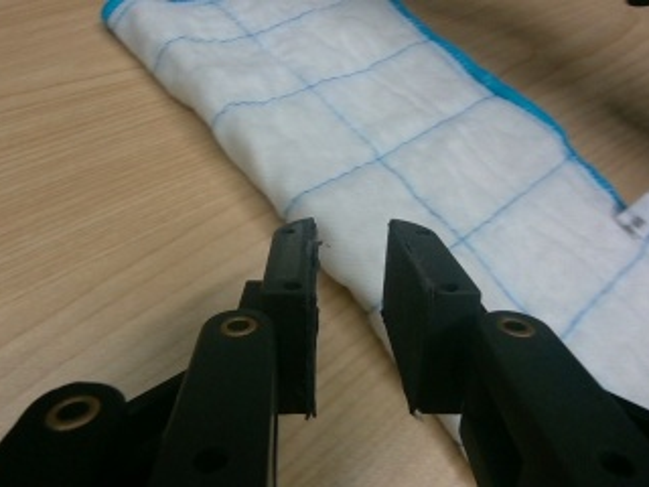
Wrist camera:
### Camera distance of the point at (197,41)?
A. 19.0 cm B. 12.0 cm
A

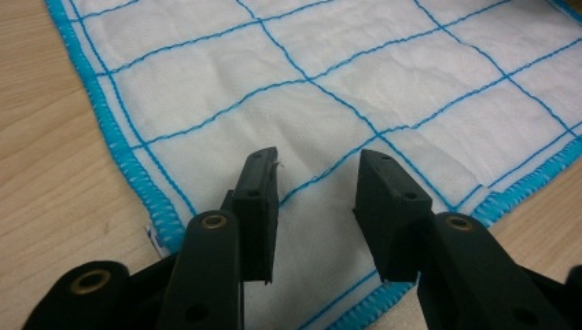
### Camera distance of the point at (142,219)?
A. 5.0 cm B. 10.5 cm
B

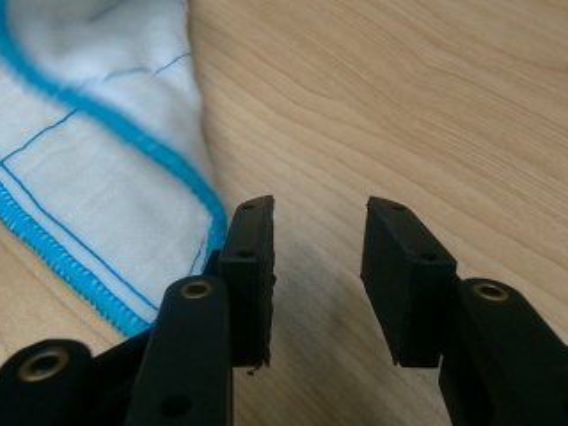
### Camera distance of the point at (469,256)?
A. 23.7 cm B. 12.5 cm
B

